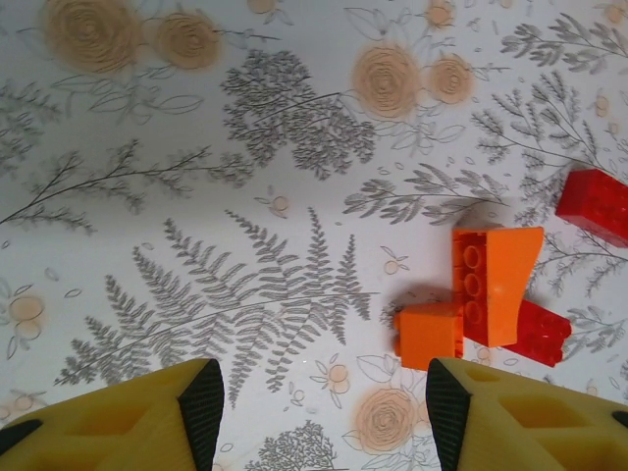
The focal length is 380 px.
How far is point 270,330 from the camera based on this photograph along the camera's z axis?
20.2 cm

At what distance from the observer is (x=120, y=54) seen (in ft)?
0.575

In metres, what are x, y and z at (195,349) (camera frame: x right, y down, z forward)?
(-0.061, 0.057, 0.192)

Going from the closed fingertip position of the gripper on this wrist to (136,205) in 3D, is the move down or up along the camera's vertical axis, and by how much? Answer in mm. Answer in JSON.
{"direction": "up", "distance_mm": 49}

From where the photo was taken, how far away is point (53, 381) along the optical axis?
175mm

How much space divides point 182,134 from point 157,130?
0.011 meters

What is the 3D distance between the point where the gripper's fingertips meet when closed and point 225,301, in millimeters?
112

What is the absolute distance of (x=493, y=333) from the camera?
0.669 feet

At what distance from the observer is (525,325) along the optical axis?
22.6 cm

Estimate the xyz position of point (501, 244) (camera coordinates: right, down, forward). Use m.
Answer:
(0.098, 0.005, 0.202)

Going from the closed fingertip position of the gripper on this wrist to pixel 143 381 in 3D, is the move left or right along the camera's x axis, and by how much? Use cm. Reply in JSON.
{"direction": "left", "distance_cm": 3.8}

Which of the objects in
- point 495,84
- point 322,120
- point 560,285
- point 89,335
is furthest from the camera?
point 560,285

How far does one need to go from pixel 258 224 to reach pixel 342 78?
91mm

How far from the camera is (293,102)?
0.199 meters

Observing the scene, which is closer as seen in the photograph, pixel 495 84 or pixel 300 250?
pixel 300 250

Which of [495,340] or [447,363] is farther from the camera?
[495,340]

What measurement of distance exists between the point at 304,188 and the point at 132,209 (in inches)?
3.34

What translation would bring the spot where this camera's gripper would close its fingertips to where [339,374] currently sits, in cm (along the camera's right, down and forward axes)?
(1.0, 4.3, 12.0)

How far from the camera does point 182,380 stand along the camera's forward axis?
7.8cm

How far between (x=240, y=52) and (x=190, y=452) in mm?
178

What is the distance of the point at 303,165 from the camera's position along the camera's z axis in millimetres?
202

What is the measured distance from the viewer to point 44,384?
0.174 meters

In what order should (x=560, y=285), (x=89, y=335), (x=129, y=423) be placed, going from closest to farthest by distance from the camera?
1. (x=129, y=423)
2. (x=89, y=335)
3. (x=560, y=285)

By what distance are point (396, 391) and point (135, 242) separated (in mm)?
166

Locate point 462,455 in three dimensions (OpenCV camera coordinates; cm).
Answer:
(2.8, 4.2, 7.3)

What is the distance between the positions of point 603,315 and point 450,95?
0.192 meters

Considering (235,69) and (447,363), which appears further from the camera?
(235,69)
